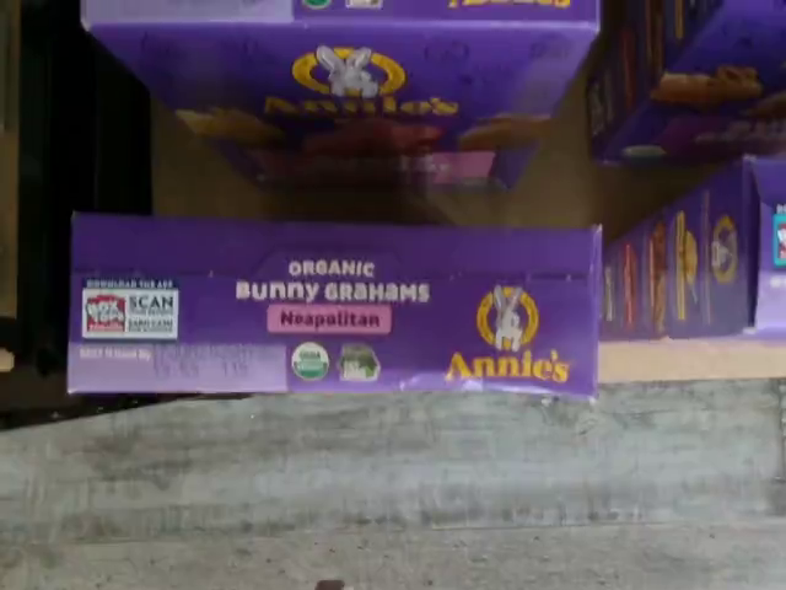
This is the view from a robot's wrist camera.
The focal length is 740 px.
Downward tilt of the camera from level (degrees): 82°
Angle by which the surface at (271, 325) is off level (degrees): 3°
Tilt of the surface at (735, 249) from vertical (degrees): 0°
